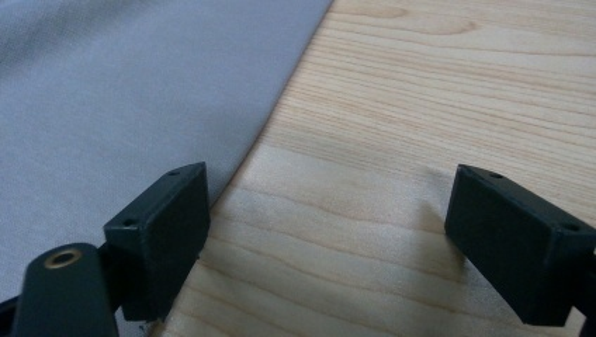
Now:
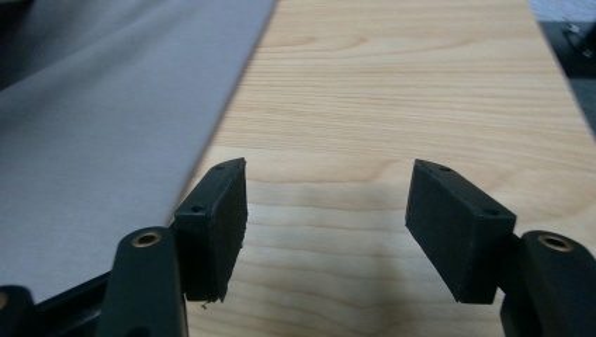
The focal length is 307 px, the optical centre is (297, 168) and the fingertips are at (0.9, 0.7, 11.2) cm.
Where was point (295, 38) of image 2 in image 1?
[383, 7]
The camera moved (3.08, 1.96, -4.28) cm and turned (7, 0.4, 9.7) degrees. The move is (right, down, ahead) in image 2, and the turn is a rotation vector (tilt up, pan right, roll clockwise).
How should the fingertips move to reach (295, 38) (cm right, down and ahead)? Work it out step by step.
In image 1: (383, 7)
Lens distortion: small
With the camera's turn undone = (383, 7) rotated by (-7, -0.4, -9.7) degrees = (352, 41)
Disparity in x = 352 - 295 = 57 px
Pixels from centre = 352 - 297 = 55 px
Depth = (focal length · move right - pixels from centre · move ahead) / disparity = (307 · 3.08 - 55 · (-4.28)) / 57 = (945.56 - (-235.4)) / 57 = 1180.96 / 57 = 20.7 cm
Right of the camera = (x - centre x) · depth / focal length = (295 - 297) · 20.7 / 307 = -0.1 cm
Down from the camera = (y - centre y) · depth / focal length = (38 - 168) · 20.7 / 307 = -8.8 cm
From the fingertips = (right, down, depth) - fingertips = (-0.1, -8.8, 20.7) - (0.9, 0.7, 11.2) = (-1.0, -9.5, 9.5) cm
If I closed now, would that point be between the fingertips? no
